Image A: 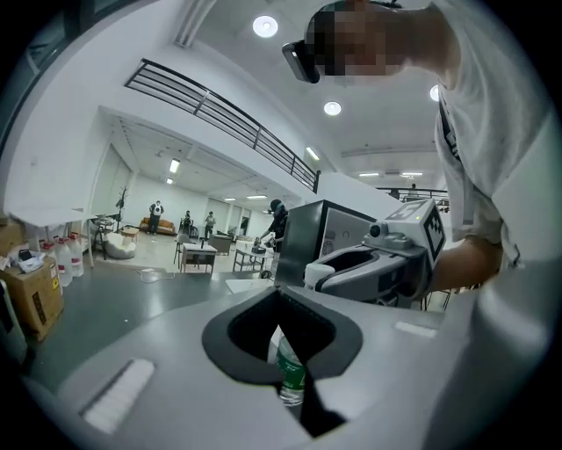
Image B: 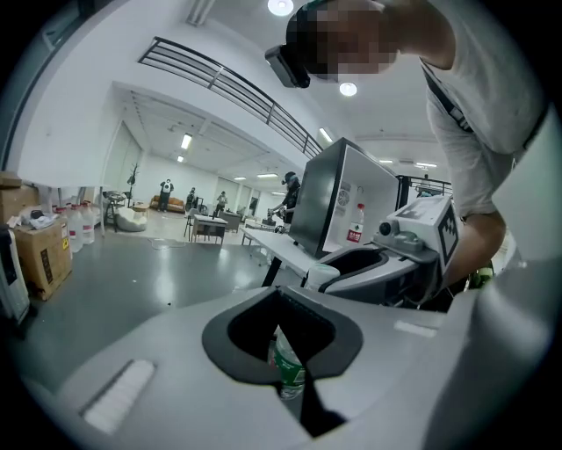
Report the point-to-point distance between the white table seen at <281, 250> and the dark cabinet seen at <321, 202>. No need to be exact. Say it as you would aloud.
Twenty-five centimetres.
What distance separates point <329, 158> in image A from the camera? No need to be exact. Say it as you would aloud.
Six hundred centimetres.
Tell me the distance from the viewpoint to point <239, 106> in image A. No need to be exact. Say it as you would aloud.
Two hundred sixty-two centimetres.
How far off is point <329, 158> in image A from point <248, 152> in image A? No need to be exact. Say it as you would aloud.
Four hundred eighty-seven centimetres.
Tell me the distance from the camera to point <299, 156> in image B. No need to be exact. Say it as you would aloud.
Three hundred sixty-six centimetres.
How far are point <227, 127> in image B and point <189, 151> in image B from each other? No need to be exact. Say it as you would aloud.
Three hundred twenty-eight centimetres.
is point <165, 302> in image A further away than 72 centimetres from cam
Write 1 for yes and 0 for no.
1
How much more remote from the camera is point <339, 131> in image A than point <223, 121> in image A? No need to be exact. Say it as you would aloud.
Two hundred forty-two centimetres.
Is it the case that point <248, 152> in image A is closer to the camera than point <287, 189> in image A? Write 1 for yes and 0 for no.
1
